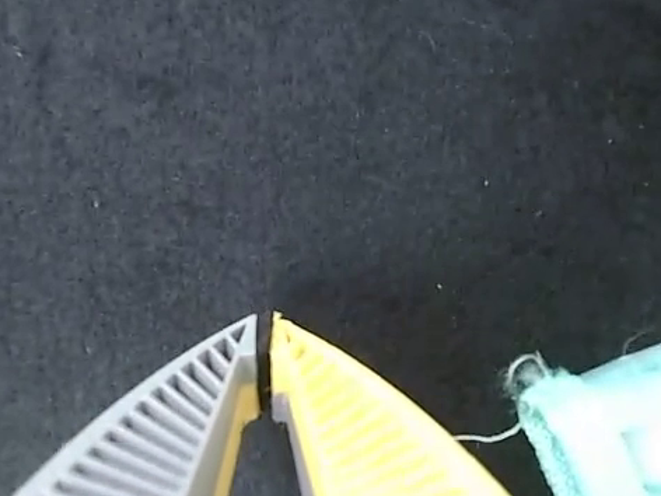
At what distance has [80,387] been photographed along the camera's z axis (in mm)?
134

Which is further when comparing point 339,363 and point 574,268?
point 574,268

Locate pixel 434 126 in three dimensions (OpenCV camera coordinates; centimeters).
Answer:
(2.3, -2.6, 13.8)

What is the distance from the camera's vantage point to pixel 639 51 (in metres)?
0.140

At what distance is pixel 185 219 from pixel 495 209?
66 mm

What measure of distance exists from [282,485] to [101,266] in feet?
0.196

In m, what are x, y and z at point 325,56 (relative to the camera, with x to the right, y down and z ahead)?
(-0.001, -0.042, 0.139)

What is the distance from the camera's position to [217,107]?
0.138 m

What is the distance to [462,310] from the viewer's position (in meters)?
0.136

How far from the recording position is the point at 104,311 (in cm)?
13.5

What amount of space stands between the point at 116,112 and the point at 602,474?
0.118m

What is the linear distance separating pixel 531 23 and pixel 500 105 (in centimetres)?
1.9

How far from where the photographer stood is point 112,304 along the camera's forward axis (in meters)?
0.135

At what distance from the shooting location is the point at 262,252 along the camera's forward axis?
136 mm

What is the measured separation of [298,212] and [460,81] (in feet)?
0.147

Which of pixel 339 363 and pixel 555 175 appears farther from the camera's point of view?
pixel 555 175

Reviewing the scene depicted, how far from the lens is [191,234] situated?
0.448 ft

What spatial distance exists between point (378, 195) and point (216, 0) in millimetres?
57

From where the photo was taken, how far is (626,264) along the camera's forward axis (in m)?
0.137

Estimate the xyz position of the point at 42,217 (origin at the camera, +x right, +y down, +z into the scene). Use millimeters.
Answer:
(-63, -7, 136)
